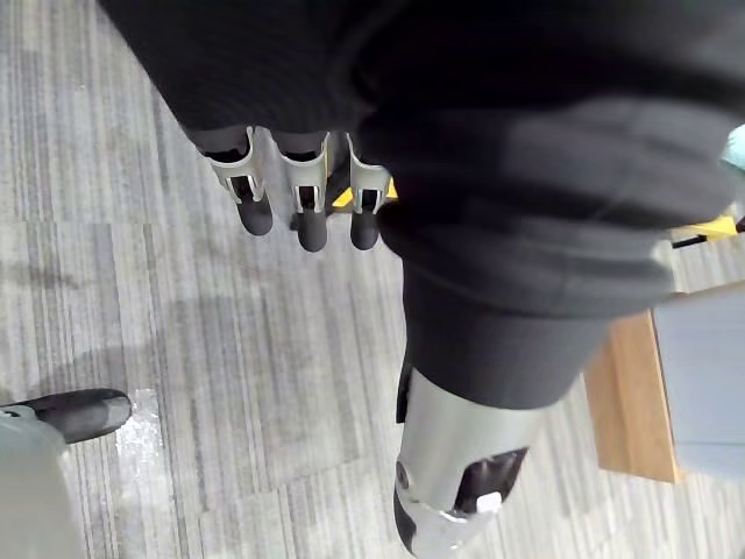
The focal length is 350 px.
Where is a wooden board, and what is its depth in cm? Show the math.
Pixel: (624, 383)
Opposite edges: (590, 411), (665, 396)
Size in the image = √((665 − 590)² + (411 − 396)²) = 76 px
Physical size ≈ 24.1 cm
Distance = focal length × physical size / size in the image = 350 × 24.1 / 76 = 111.0 cm
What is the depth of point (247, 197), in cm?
15.7
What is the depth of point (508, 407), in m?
0.068
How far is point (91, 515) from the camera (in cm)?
49.5
